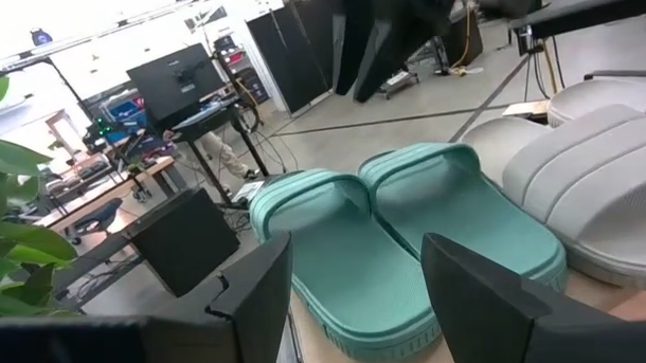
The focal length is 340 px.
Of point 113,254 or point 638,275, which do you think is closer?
point 638,275

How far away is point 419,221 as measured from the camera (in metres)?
0.287

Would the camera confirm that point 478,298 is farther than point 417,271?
No

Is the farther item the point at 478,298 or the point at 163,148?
the point at 163,148

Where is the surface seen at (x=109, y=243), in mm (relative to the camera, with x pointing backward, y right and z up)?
(-2332, -1455, -427)

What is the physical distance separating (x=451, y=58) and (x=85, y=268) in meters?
4.174

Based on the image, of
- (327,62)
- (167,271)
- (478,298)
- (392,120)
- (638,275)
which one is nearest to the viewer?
(478,298)

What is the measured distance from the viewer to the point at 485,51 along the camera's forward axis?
4253 millimetres

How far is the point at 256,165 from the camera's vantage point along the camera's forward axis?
3.730m

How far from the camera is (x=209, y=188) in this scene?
327.0 centimetres

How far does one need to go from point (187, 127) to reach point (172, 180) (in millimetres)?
454

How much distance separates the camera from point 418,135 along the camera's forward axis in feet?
9.923

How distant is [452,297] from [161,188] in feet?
10.269

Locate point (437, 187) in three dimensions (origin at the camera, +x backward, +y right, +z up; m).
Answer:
(-0.304, 0.102, -0.006)

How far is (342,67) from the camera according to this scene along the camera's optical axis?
259mm

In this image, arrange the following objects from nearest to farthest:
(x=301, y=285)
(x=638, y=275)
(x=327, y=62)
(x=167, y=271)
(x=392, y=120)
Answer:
1. (x=638, y=275)
2. (x=301, y=285)
3. (x=167, y=271)
4. (x=392, y=120)
5. (x=327, y=62)

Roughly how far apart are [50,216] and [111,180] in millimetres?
438

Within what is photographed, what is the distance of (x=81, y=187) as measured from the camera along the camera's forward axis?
7.977ft

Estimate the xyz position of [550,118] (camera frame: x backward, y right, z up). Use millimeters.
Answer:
(-355, 238, 67)

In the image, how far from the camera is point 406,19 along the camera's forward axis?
216 mm

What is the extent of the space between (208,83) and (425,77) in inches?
113.04

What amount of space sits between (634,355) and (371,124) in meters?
3.838

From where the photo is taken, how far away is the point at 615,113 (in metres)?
0.233
